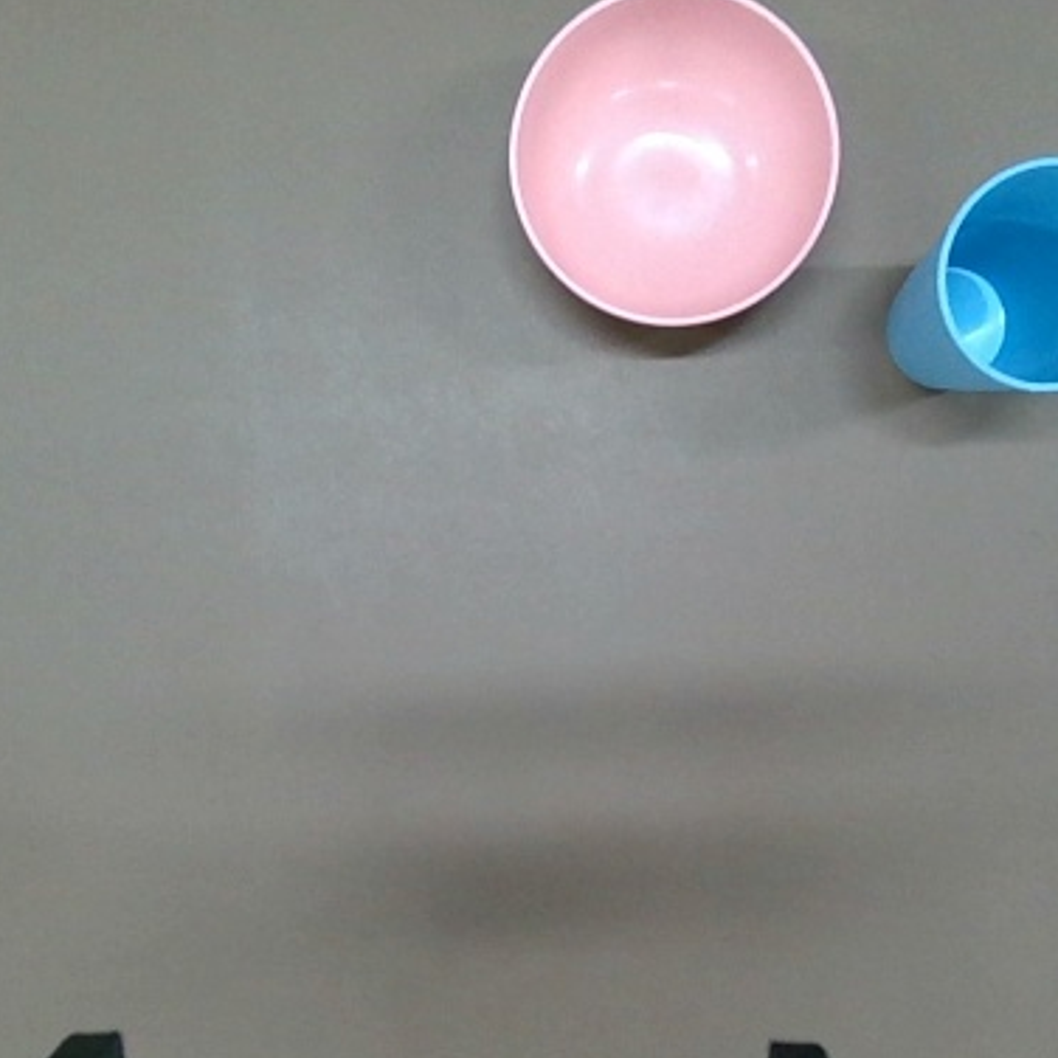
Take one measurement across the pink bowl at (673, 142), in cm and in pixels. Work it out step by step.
True span ~ 13.4 cm
Edge pixels: (510, 157), (837, 157)
Apparent span = 837 - 510 = 327 px
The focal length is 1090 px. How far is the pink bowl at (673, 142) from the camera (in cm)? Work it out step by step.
Distance from the camera = focal length * true span / apparent span = 1090 * 13.4 / 327 = 44.7 cm
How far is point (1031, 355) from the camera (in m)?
0.47
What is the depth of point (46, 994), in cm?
54.9
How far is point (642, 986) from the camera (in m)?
0.55
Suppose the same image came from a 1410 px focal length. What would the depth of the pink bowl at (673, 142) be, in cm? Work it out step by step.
Distance from the camera = focal length * true span / apparent span = 1410 * 13.4 / 327 = 57.8 cm
